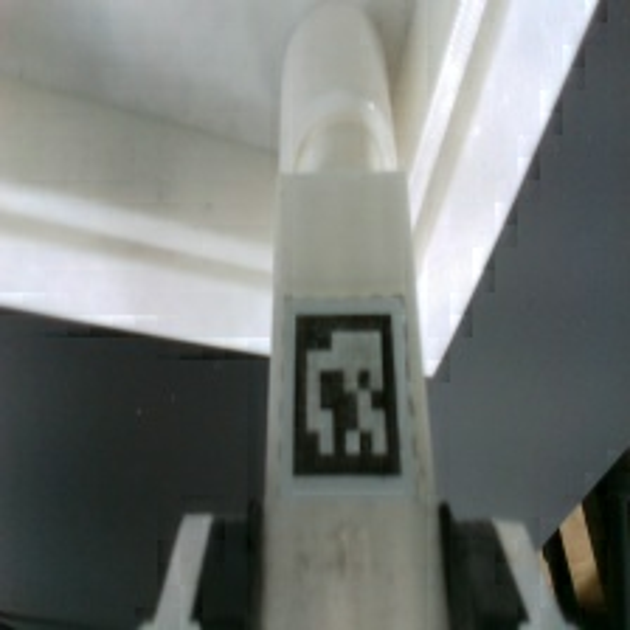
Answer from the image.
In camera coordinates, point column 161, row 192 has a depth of 0.135 m.
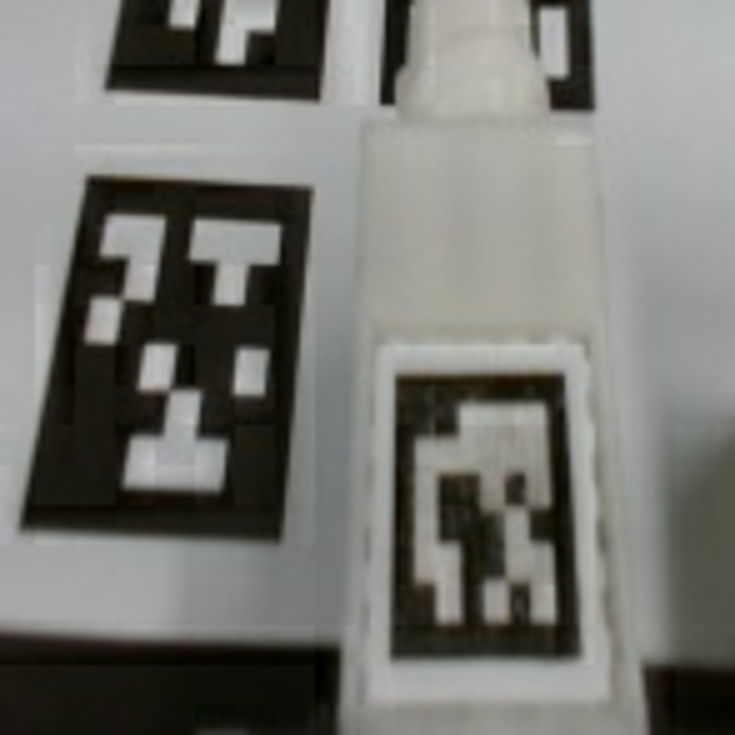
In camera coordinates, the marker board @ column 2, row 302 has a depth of 0.167 m.
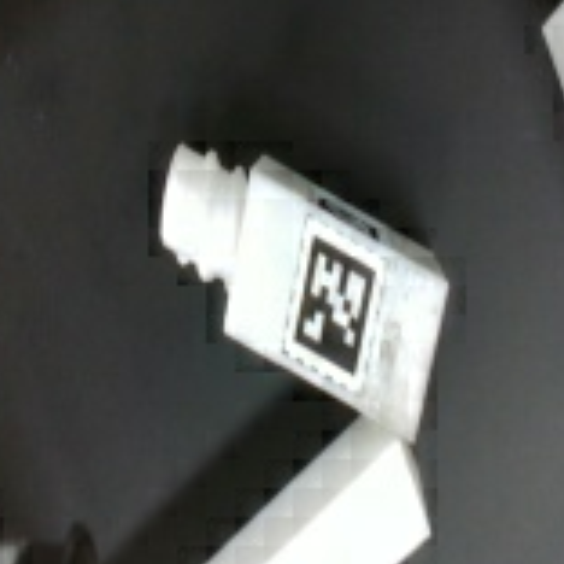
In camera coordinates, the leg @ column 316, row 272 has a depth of 0.173 m.
